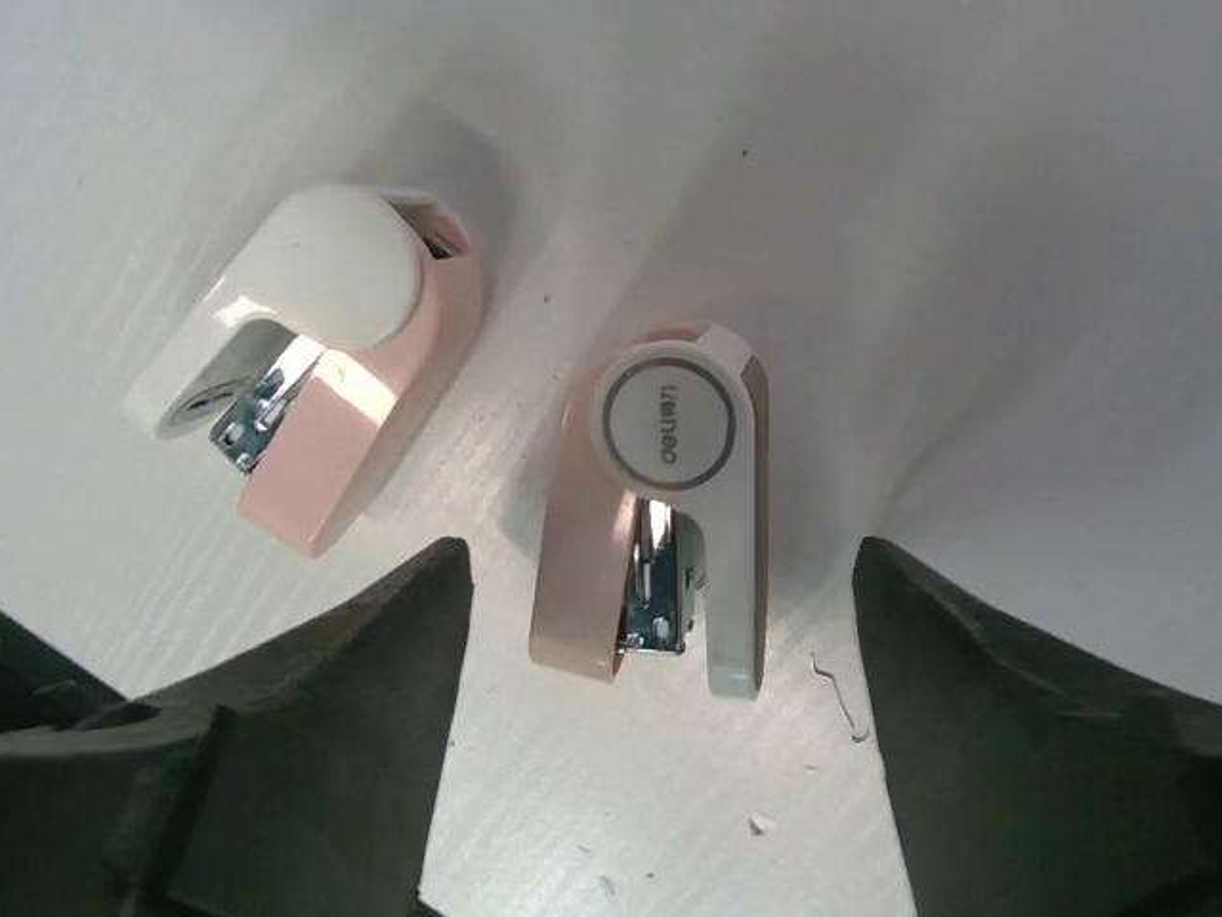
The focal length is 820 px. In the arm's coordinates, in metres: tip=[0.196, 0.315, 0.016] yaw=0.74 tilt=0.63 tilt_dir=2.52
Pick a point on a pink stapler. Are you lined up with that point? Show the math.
Pink stapler: pixel (325, 335)
Going straight down, the gripper lands at: (663, 553)
Gap right in the image ≈ -0.051 m
Gap up in the image ≈ 0.040 m
Image right, in the arm's axes = (cos(yaw), sin(yaw)) = (cos(0.74), sin(0.74)) = (0.738, 0.674)
Image up, in the arm's axes = (-sin(yaw), cos(yaw)) = (-0.674, 0.738)
Move = gap right * image right + gap up * image up = -0.051 * (0.738, 0.674) + 0.040 * (-0.674, 0.738) = (-0.065, -0.005) m
Goal = tip + move = (0.196, 0.315) + (-0.065, -0.005) = (0.131, 0.310) m
Length of the move = sqrt((-0.065)^2 + (-0.005)^2) = 0.065 m
Lined up (within 0.02 m)? 0.065 >= 0.02, so no
